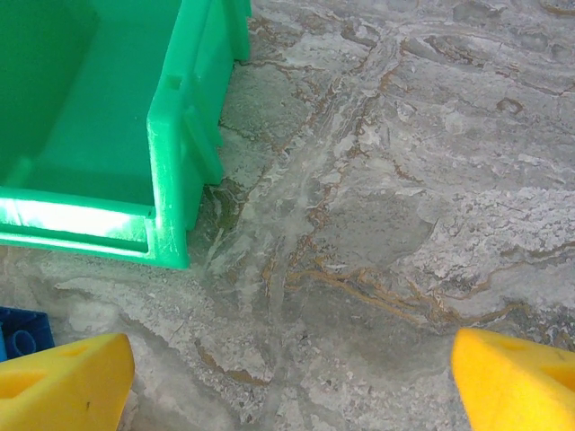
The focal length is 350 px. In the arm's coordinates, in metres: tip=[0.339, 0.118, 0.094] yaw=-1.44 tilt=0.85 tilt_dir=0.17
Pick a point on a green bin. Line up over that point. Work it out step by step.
Green bin: at (175, 144)
Where the gripper would land: (300, 357)
Error right in the picture ≈ -0.040 m
Error up in the picture ≈ 0.070 m
Picture right, in the arm's axes = (cos(yaw), sin(yaw)) = (cos(-1.44), sin(-1.44)) = (0.130, -0.991)
Picture up, in the arm's axes = (-sin(yaw), cos(yaw)) = (0.991, 0.130)
Move = error right × picture right + error up × picture up = -0.040 × (0.130, -0.991) + 0.070 × (0.991, 0.130) = (0.064, 0.049) m
New position = tip + move = (0.339, 0.118) + (0.064, 0.049) = (0.403, 0.167) m
Length of the move = √(0.064² + 0.049²) = 0.081 m
Already lined up (within 0.02 m)? 0.081 ≥ 0.02, so no
